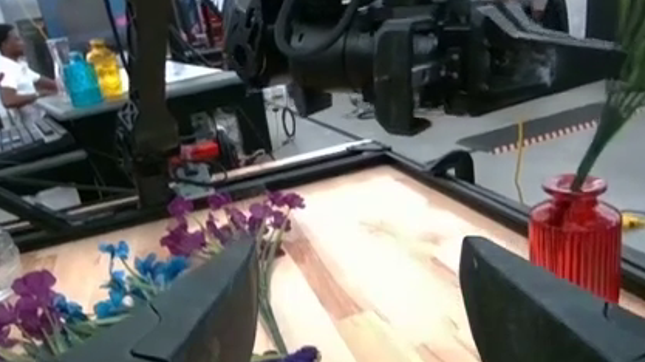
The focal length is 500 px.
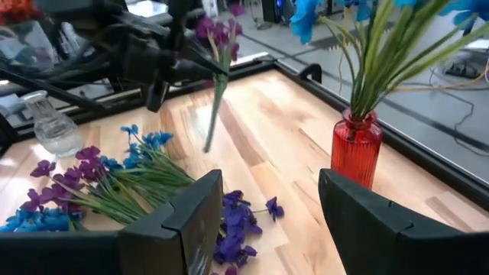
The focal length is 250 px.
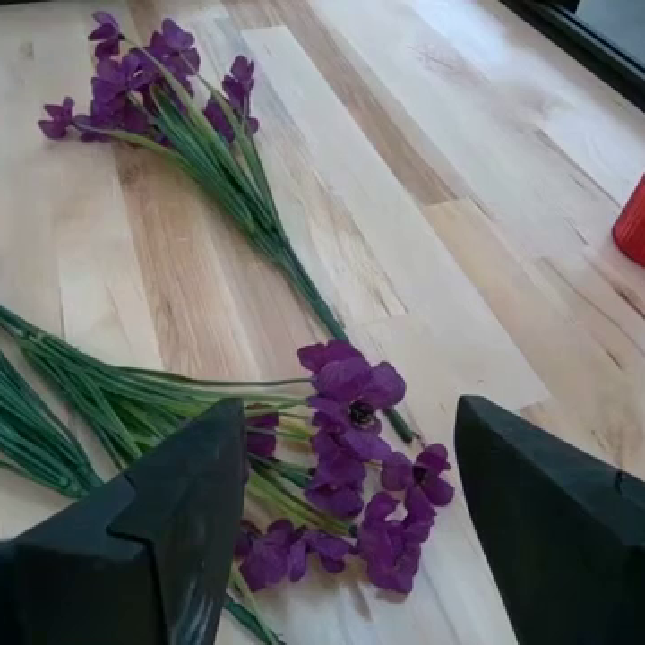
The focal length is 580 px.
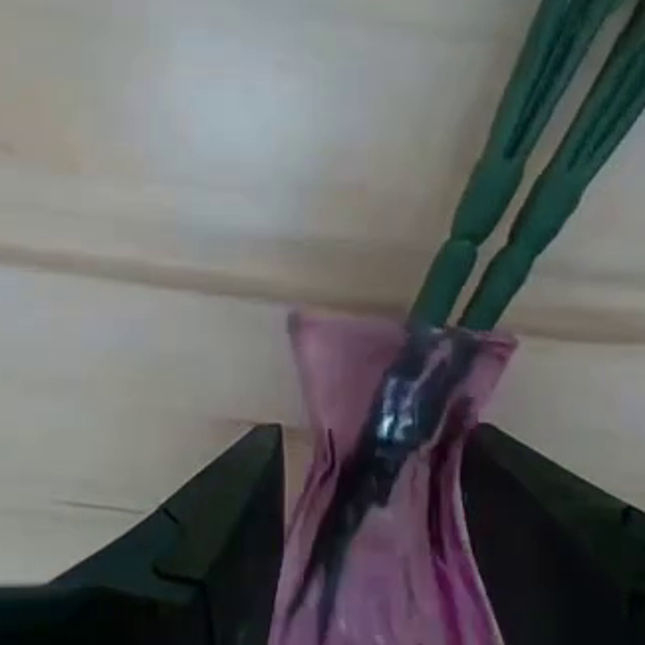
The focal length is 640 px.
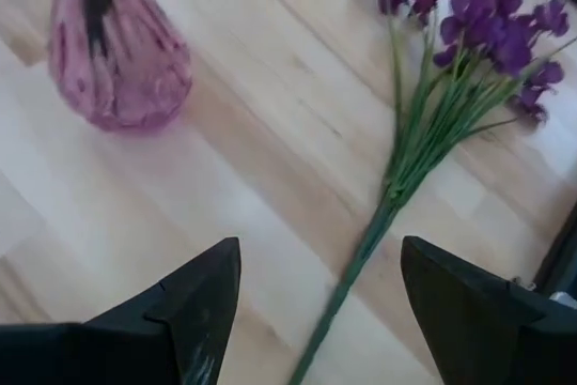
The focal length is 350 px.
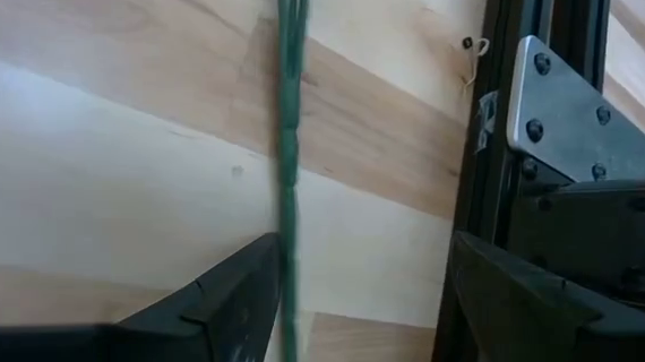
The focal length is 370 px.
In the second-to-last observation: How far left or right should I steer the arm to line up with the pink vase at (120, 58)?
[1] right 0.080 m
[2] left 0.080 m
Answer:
[2] left 0.080 m
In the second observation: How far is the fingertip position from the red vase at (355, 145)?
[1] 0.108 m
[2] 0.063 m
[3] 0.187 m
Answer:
[3] 0.187 m
